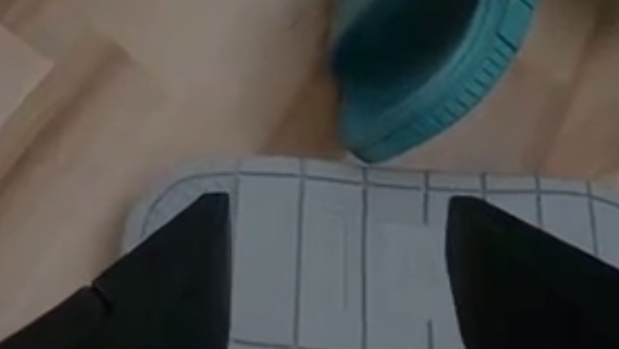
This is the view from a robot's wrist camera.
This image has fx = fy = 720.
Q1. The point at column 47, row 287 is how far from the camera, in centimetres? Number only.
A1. 28.3

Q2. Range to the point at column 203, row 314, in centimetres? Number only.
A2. 8.5

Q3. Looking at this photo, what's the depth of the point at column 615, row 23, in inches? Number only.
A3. 18.7

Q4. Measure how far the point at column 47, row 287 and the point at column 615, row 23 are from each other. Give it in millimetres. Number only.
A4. 388

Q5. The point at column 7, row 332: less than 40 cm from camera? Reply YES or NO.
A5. YES

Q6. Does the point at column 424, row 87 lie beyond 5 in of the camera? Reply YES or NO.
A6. YES

